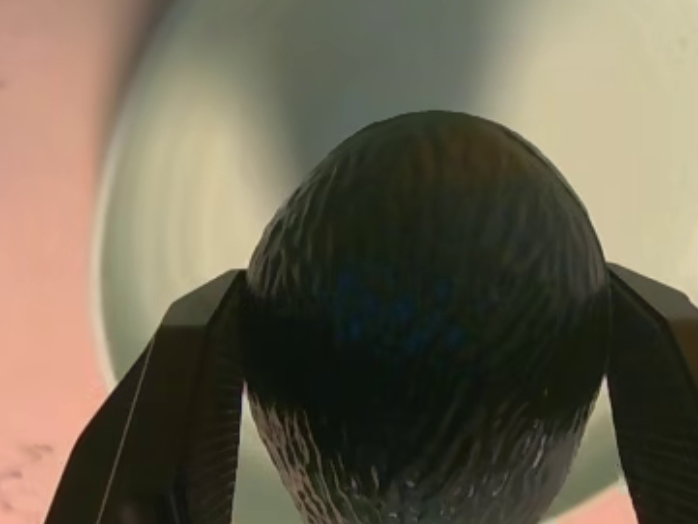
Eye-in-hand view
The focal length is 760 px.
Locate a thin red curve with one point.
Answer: Can't see any thin red curve.
Where in the image can you see the avocado?
Answer: (x=424, y=345)
